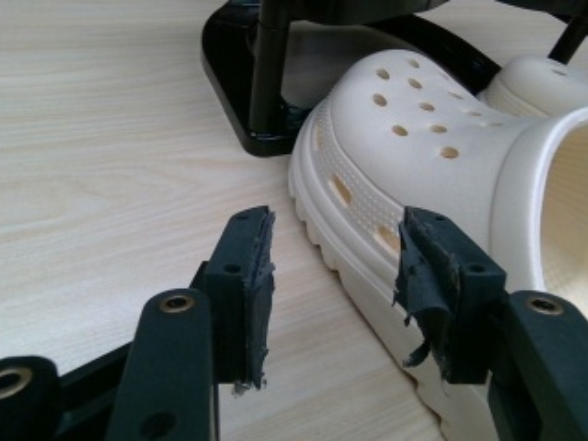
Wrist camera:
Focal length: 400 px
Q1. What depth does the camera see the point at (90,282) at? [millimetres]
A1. It's about 179 mm away.

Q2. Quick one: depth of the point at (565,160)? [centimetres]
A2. The camera is 16.2 cm from the point at (565,160).

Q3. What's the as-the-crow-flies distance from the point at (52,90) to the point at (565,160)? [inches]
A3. Around 11.7 in.

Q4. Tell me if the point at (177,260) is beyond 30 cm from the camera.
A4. No

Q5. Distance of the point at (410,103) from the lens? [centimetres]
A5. About 19.0 cm.

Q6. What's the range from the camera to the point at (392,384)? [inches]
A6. Depth: 6.6 in.

